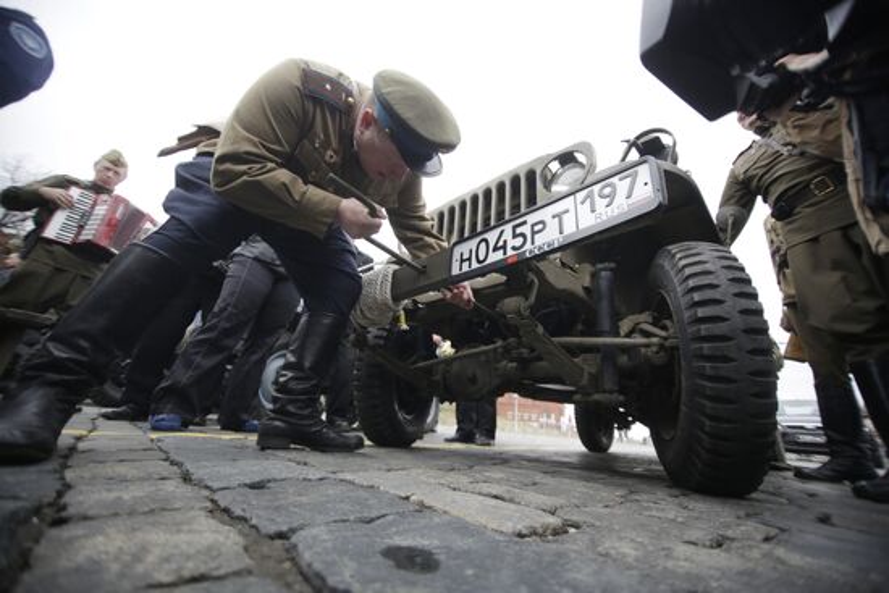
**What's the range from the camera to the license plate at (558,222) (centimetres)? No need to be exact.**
125

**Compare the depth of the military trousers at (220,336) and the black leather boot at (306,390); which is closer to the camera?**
black leather boot

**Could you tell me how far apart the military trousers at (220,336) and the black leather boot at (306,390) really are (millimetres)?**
790

